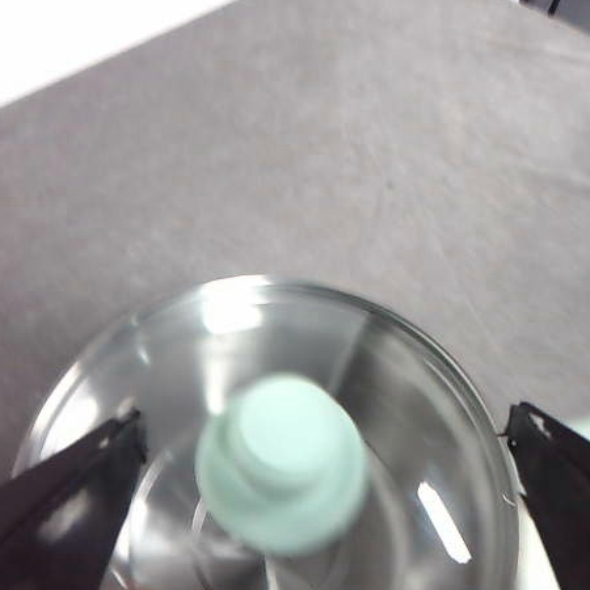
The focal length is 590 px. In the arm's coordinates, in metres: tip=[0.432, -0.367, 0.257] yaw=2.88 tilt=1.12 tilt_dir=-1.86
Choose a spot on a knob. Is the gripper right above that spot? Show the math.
Knob: at (282, 459)
Going straight down, the gripper lands at: (321, 531)
Error right in the picture ≈ -0.012 m
Error up in the picture ≈ 0.008 m
Picture right, in the arm's axes = (cos(yaw), sin(yaw)) = (cos(2.88), sin(2.88)) = (-0.966, 0.259)
Picture up, in the arm's axes = (-sin(yaw), cos(yaw)) = (-0.259, -0.966)
Move = error right × picture right + error up × picture up = -0.012 × (-0.966, 0.259) + 0.008 × (-0.259, -0.966) = (0.010, -0.011) m
Target = tip + move = (0.432, -0.367) + (0.010, -0.011) = (0.442, -0.378) m
Distance to move = √(0.010² + (-0.011)²) = 0.015 m
Lined up (within 0.02 m)? 0.015 < 0.02, so yes
